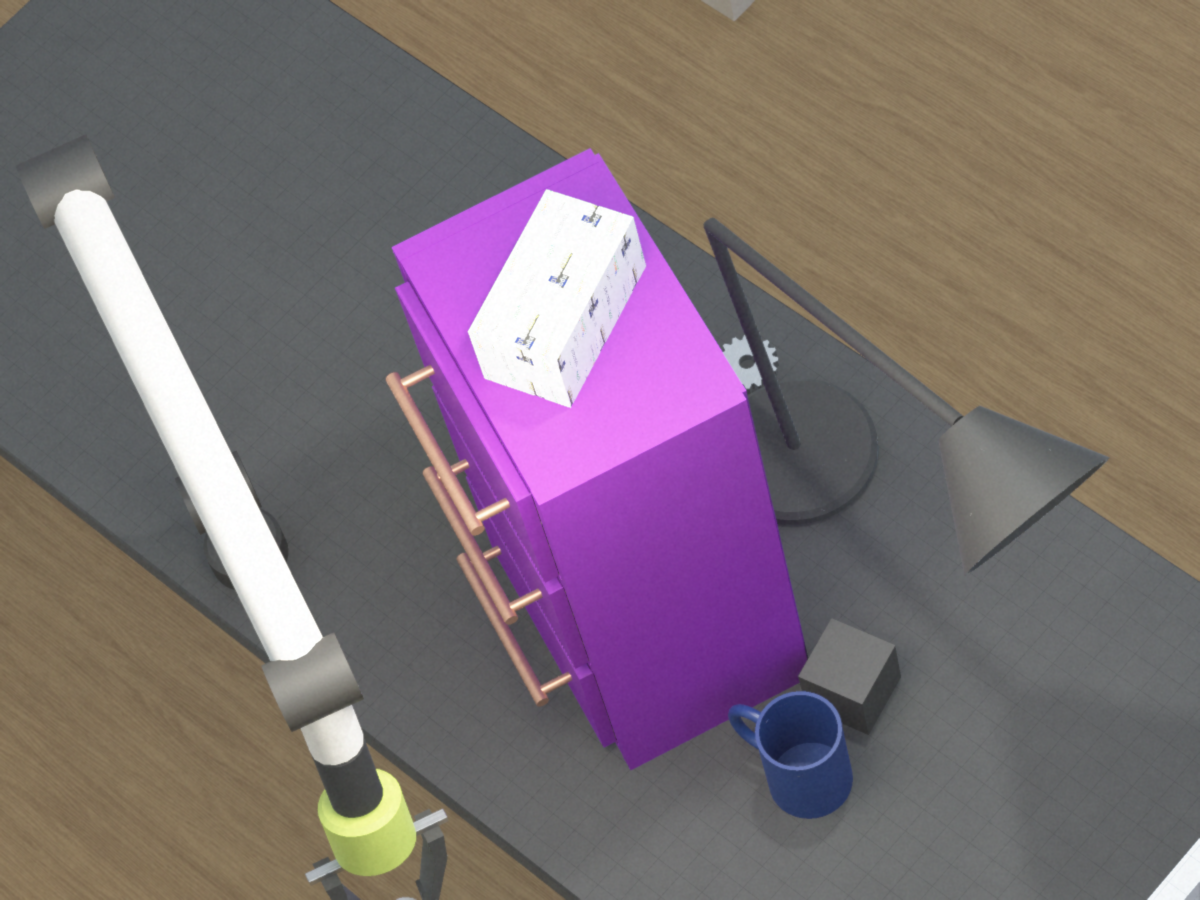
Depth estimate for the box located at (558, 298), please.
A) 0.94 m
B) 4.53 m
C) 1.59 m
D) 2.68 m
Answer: D)
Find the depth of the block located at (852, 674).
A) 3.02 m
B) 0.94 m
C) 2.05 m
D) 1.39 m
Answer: A)
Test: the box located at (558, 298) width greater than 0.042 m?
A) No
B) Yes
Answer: B)
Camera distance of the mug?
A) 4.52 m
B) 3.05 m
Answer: B)
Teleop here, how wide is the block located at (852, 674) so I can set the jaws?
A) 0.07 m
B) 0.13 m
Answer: A)
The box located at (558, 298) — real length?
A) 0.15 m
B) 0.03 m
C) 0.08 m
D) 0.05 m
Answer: A)
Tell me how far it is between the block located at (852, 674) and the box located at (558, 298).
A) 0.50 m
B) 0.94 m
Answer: A)
